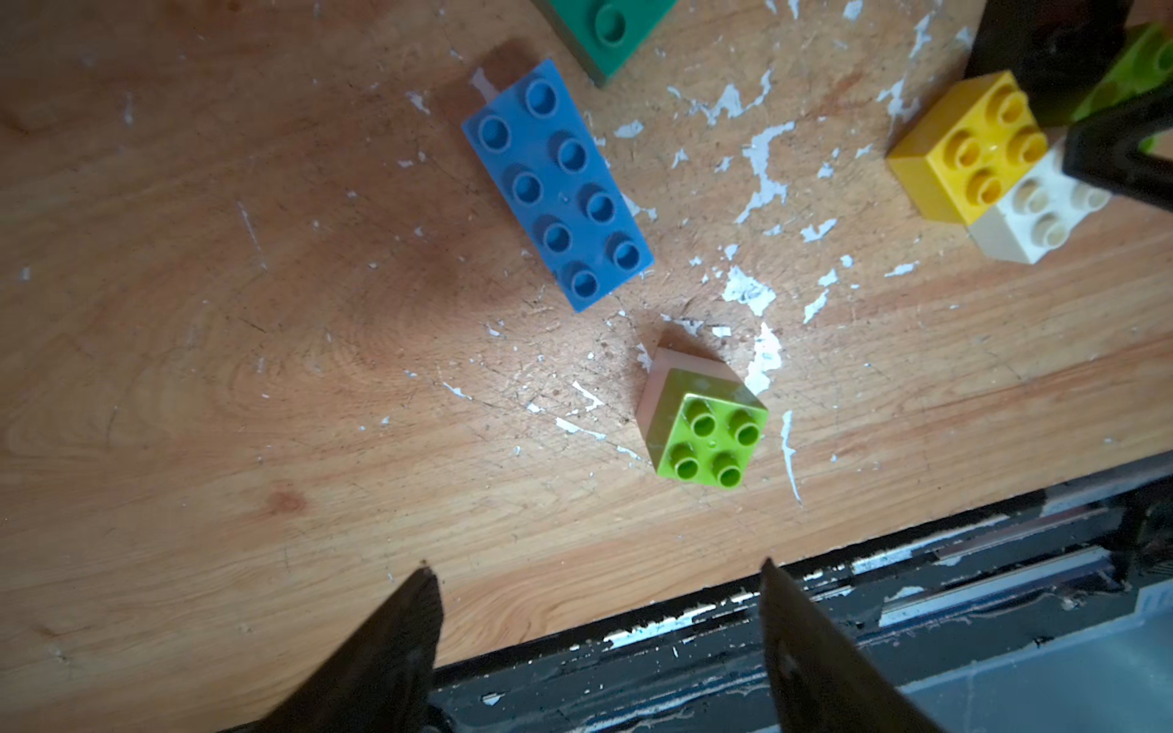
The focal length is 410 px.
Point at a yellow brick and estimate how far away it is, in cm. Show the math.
Location: (975, 143)
Opposite edges: (932, 108), (1009, 188)
Apparent size = sqrt((1009 - 932)**2 + (188 - 108)**2) = 111 px
True size ~ 3.6 cm
Depth = focal length * true size / apparent size = 410 * 3.6 / 111 = 13.3 cm
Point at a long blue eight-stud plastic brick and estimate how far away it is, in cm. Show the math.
Location: (531, 141)
Opposite edges: (515, 215), (604, 161)
Apparent size = sqrt((604 - 515)**2 + (215 - 161)**2) = 104 px
True size ~ 3.1 cm
Depth = focal length * true size / apparent size = 410 * 3.1 / 104 = 12.2 cm
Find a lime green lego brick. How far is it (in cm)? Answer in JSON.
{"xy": [706, 429], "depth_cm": 13.6}
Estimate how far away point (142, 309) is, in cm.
14.4
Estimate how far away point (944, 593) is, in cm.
24.7
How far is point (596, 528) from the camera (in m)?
0.199
